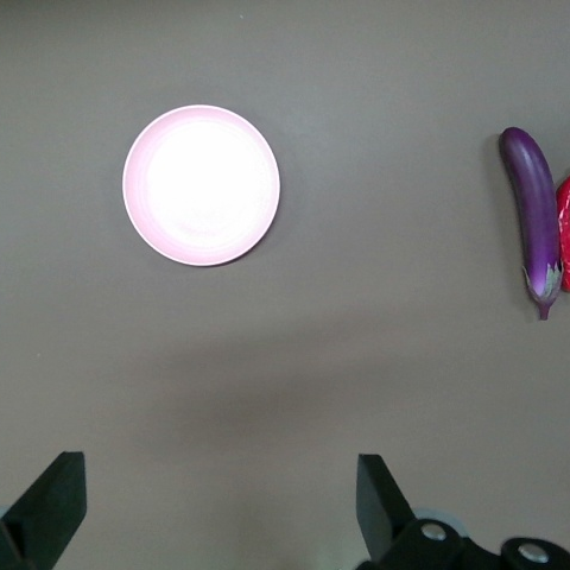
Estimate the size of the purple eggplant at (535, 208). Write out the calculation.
Actual span ~ 22.0 cm
Endpoints: (519, 129), (554, 301)
Apparent span = sqrt((554 - 519)**2 + (301 - 129)**2) = 176 px
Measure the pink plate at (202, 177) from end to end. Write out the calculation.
Actual span ~ 19.9 cm
Endpoints: (145, 240), (256, 129)
Apparent span = sqrt((256 - 145)**2 + (240 - 129)**2) = 157 px
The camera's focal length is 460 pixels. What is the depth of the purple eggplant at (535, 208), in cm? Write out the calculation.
Depth = focal length * actual span / apparent span = 460 * 22.0 / 176 = 57.5 cm
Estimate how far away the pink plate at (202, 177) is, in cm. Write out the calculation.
Depth = focal length * actual span / apparent span = 460 * 19.9 / 157 = 58.3 cm
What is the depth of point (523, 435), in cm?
63.7
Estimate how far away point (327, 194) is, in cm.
59.8
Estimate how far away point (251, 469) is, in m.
0.65
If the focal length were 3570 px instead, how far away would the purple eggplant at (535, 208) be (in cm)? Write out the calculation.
Depth = focal length * actual span / apparent span = 3570 * 22.0 / 176 = 446.2 cm
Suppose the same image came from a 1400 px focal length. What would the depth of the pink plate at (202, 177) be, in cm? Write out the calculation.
Depth = focal length * actual span / apparent span = 1400 * 19.9 / 157 = 177.5 cm
